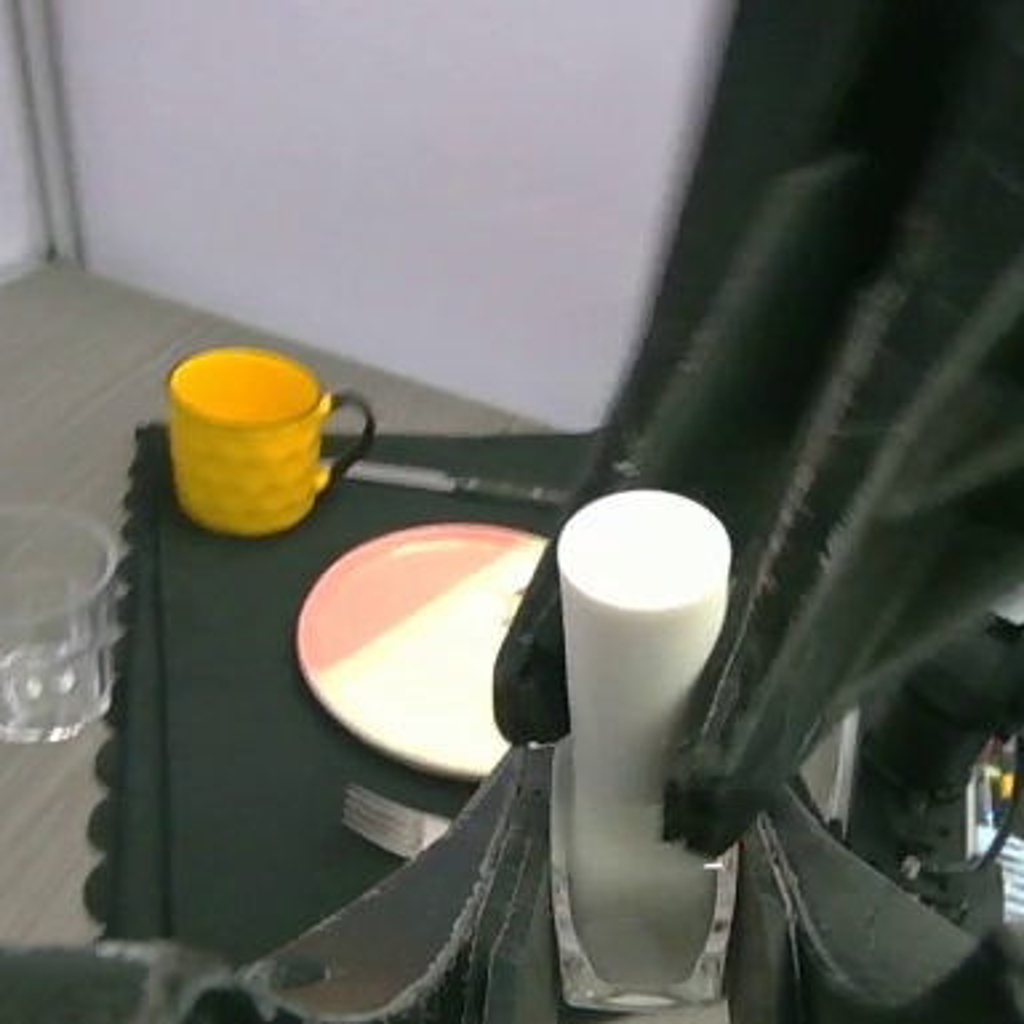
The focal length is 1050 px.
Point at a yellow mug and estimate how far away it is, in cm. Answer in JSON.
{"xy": [249, 409], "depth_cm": 64.9}
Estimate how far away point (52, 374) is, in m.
0.74
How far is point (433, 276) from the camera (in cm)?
82.7
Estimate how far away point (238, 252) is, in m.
0.85
